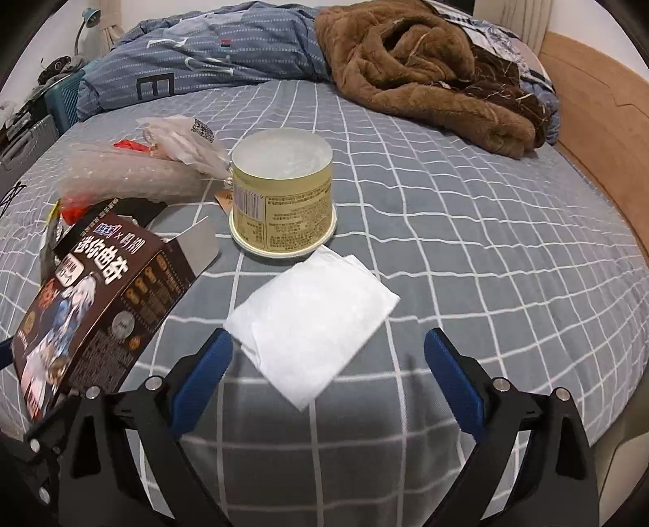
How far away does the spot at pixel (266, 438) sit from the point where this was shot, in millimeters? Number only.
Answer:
101
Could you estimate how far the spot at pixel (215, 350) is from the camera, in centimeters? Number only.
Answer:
9.4
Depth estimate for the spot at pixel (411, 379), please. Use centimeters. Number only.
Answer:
13.0
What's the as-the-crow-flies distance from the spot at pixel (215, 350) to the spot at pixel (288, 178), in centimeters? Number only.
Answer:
9.5
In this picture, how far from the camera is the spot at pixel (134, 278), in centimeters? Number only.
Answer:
10.7
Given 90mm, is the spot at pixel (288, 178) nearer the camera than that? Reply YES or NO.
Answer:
NO
